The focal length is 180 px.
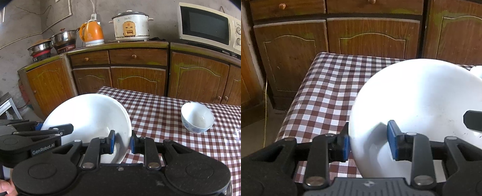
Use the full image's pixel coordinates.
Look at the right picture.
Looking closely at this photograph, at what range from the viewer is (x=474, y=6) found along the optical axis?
532mm

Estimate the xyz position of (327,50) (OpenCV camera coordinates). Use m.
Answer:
(-0.145, -0.196, 0.739)

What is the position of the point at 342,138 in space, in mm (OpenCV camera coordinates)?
(-12, 26, 114)

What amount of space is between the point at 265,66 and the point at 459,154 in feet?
3.097

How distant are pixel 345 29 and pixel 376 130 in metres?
0.606

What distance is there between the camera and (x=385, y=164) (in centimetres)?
14.2

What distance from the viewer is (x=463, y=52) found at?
658 mm

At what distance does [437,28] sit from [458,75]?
1.787 ft

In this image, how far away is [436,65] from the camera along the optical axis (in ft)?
0.553

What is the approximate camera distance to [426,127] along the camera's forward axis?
6.85 inches

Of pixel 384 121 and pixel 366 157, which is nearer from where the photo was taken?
pixel 366 157

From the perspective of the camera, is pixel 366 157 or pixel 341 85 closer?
pixel 366 157

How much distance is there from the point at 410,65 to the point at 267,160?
0.466 feet

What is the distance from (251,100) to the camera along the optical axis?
873 mm

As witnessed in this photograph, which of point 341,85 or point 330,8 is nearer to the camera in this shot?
point 341,85

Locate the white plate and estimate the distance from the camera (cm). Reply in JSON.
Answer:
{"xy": [423, 103], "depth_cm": 17.9}

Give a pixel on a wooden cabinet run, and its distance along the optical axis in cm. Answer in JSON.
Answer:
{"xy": [374, 32], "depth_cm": 67.4}

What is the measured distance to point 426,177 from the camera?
63 mm

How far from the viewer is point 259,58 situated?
82.7cm
